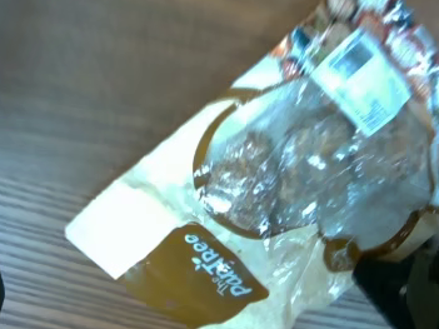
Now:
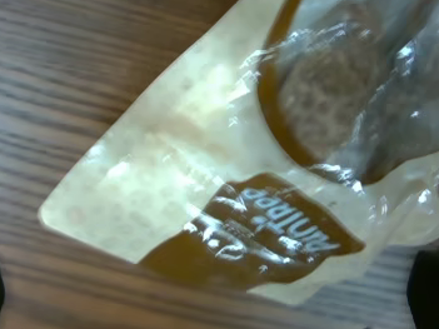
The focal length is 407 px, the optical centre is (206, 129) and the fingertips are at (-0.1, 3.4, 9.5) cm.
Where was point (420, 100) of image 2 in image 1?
[296, 192]
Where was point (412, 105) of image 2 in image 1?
[291, 194]
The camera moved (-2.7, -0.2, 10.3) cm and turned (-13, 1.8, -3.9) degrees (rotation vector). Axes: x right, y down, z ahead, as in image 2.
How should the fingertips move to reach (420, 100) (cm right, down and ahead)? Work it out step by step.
Match in image 1: (296, 192)
Lens distortion: small
Corrected for the turn = (296, 192) rotated by (13, -1.8, 3.9) degrees = (280, 105)
Disparity in x = 280 - 420 = -140 px
Pixels from centre = 280 - 206 = 74 px
Depth = (focal length * move right - pixels from centre * move ahead) / disparity = (407 * (-2.7) - 74 * 10.3) / (-140) = (-1098.9 - 762.2) / (-140) = -1861.1 / (-140) = 13.3 cm
Right of the camera = (x - centre x) * depth / focal length = (420 - 206) * 13.3 / 407 = 7.0 cm
Down from the camera = (y - centre y) * depth / focal length = (100 - 129) * 13.3 / 407 = -0.9 cm
Offset = (right, down, depth) - fingertips = (7.0, -0.9, 13.3) - (-0.1, 3.4, 9.5) = (7.1, -4.3, 3.8) cm
Would the fingertips close on that exact spot? no
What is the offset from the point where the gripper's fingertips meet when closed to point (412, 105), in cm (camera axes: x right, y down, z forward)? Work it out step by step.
Match in image 1: (291, 194)
Lens distortion: small
Corrected for the turn = (291, 194) rotated by (13, -1.8, 3.9) degrees = (275, 106)
Disparity in x = 275 - 412 = -137 px
Pixels from centre = 275 - 206 = 69 px
Depth = (focal length * move right - pixels from centre * move ahead) / disparity = (407 * (-2.7) - 69 * 10.3) / (-137) = (-1098.9 - 710.7) / (-137) = -1809.6 / (-137) = 13.2 cm
Right of the camera = (x - centre x) * depth / focal length = (412 - 206) * 13.2 / 407 = 6.7 cm
Down from the camera = (y - centre y) * depth / focal length = (105 - 129) * 13.2 / 407 = -0.8 cm
Offset = (right, down, depth) - fingertips = (6.7, -0.8, 13.2) - (-0.1, 3.4, 9.5) = (6.8, -4.2, 3.7) cm
Would the fingertips close on that exact spot? no
